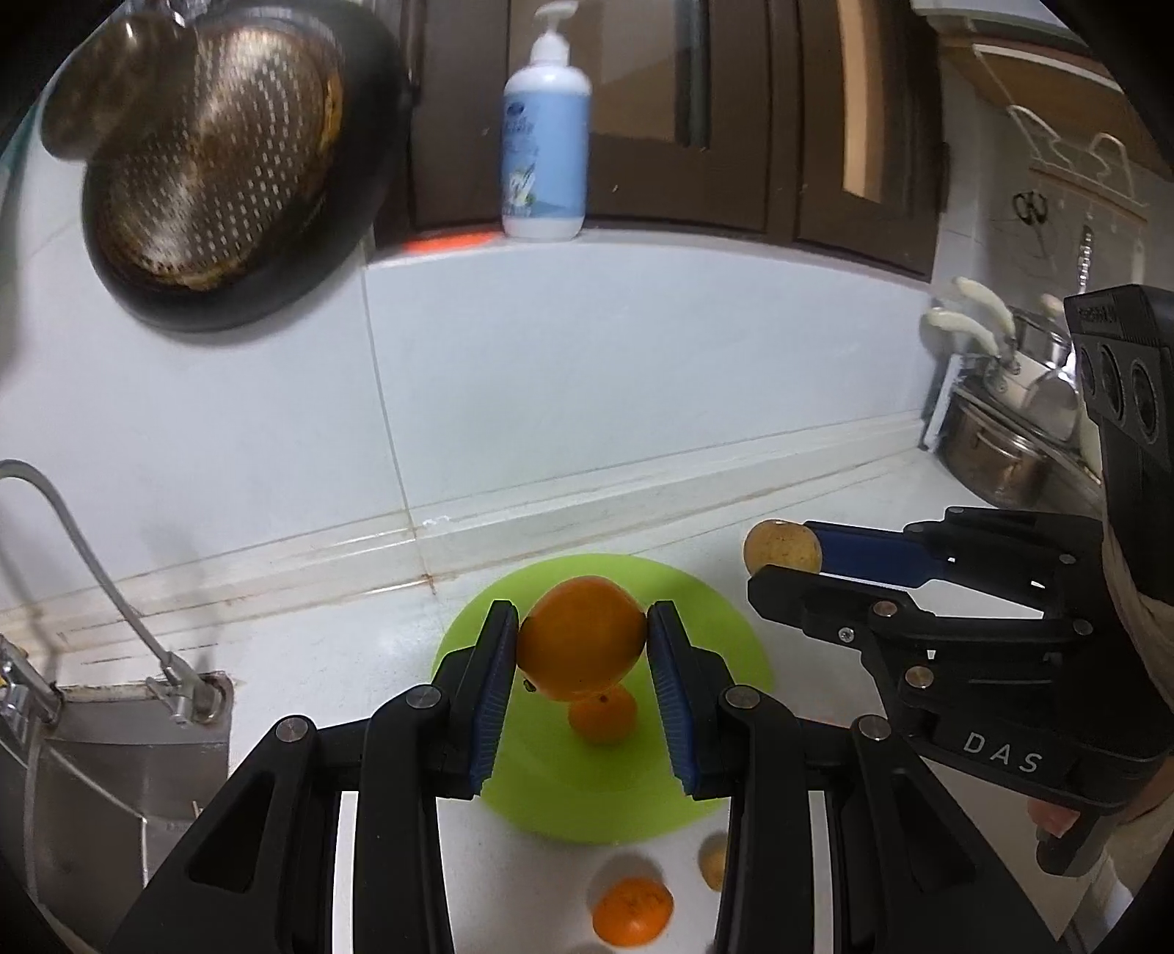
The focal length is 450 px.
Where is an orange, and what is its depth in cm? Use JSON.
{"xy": [580, 637], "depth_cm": 10.6}
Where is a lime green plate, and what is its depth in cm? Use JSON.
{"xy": [560, 787], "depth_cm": 21.5}
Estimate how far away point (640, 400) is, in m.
0.356
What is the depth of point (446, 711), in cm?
7.4
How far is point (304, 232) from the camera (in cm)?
17.2
